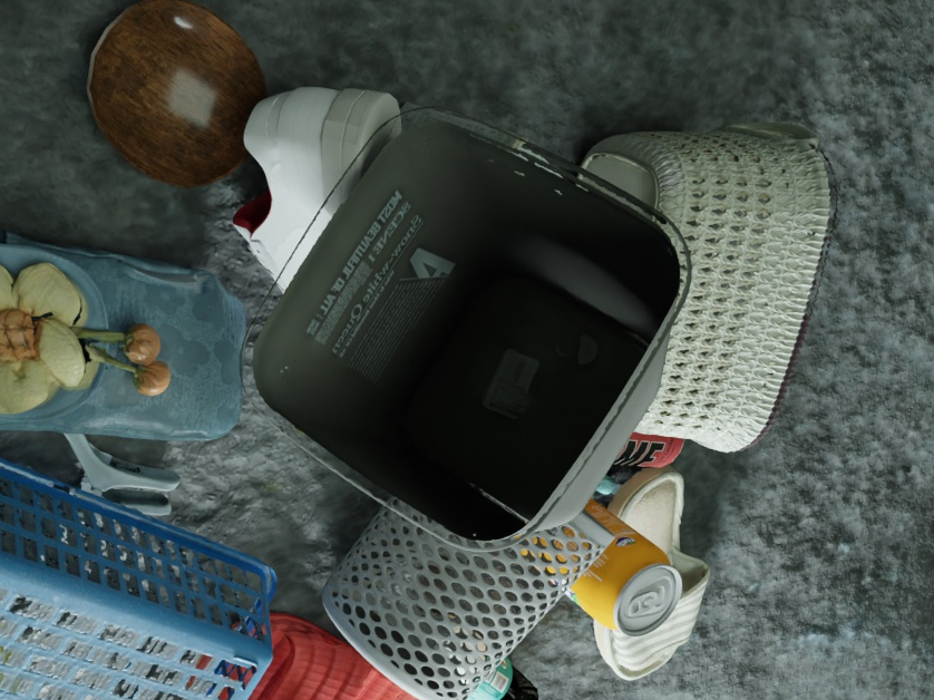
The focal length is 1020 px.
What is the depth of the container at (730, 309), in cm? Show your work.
Opposite edges: (726, 127), (726, 453)
True size across the line of sight ≈ 24.7 cm
Size in the image = 453 − 127 = 326 px
Distance from the camera = focal length × true size ÷ size in the image = 1020 × 24.7 ÷ 326 = 77.3 cm
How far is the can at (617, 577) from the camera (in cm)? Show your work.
Opposite edges: (584, 512), (681, 586)
True size across the line of sight ≈ 10.4 cm
Size in the image = √((681 − 584)² + (586 − 512)²) = 122 px
Distance from the camera = focal length × true size ÷ size in the image = 1020 × 10.4 ÷ 122 = 87.0 cm
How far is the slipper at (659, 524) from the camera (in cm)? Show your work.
Opposite edges: (670, 467), (640, 678)
True size across the line of sight ≈ 20.5 cm
Size in the image = √((670 − 640)² + (678 − 467)²) = 213 px
Distance from the camera = focal length × true size ÷ size in the image = 1020 × 20.5 ÷ 213 = 98.2 cm
